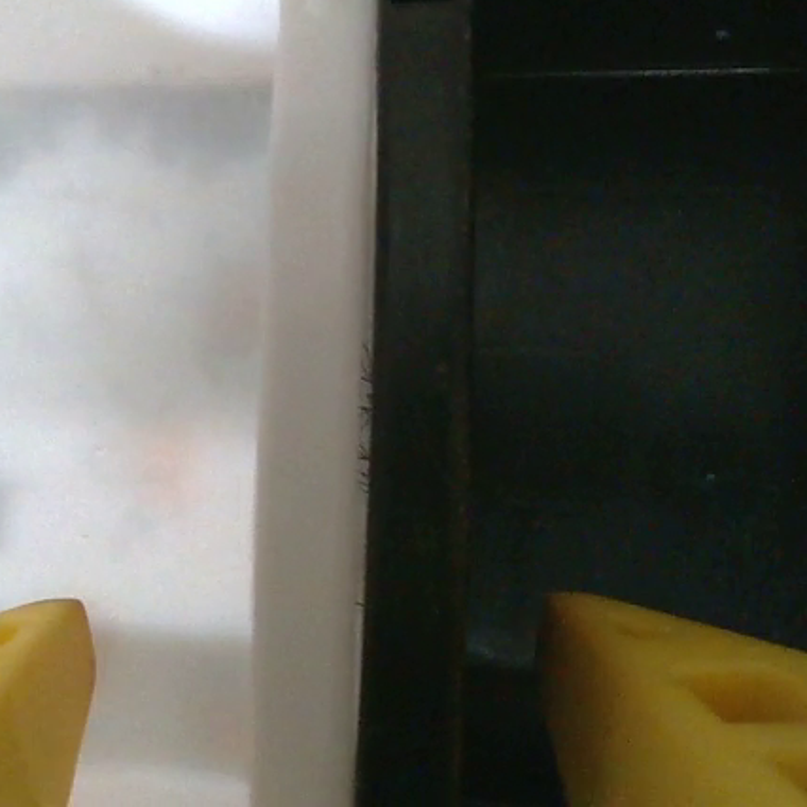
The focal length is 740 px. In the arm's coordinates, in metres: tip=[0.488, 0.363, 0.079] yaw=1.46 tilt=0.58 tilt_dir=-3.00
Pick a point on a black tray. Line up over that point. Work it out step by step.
Black tray: at (641, 278)
Going straight down, the gripper lands at: (315, 634)
Offset right in the picture ≈ 0.056 m
Offset up in the picture ≈ 0.054 m
Picture right, in the arm's axes = (cos(yaw), sin(yaw)) = (cos(1.46), sin(1.46)) = (0.111, 0.994)
Picture up, in the arm's axes = (-sin(yaw), cos(yaw)) = (-0.994, 0.111)
Move = offset right · picture right + offset up · picture up = 0.056 · (0.111, 0.994) + 0.054 · (-0.994, 0.111) = (-0.047, 0.062) m
New position = tip + move = (0.488, 0.363) + (-0.047, 0.062) = (0.441, 0.425) m
Distance to move = √((-0.047)² + 0.062²) = 0.078 m
Lined up already (within 0.02 m)? 0.078 ≥ 0.02, so no
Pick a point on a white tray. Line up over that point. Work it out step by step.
White tray: at (74, 371)
Going straight down, the gripper lands at: (315, 634)
Offset right in the picture ≈ -0.060 m
Offset up in the picture ≈ 0.040 m
Picture right, in the arm's axes = (cos(yaw), sin(yaw)) = (cos(1.46), sin(1.46)) = (0.111, 0.994)
Picture up, in the arm's axes = (-sin(yaw), cos(yaw)) = (-0.994, 0.111)
Move = offset right · picture right + offset up · picture up = -0.060 · (0.111, 0.994) + 0.040 · (-0.994, 0.111) = (-0.046, -0.055) m
New position = tip + move = (0.488, 0.363) + (-0.046, -0.055) = (0.442, 0.308) m
Distance to move = √((-0.046)² + (-0.055)²) = 0.072 m
Lined up already (within 0.02 m)? 0.072 ≥ 0.02, so no
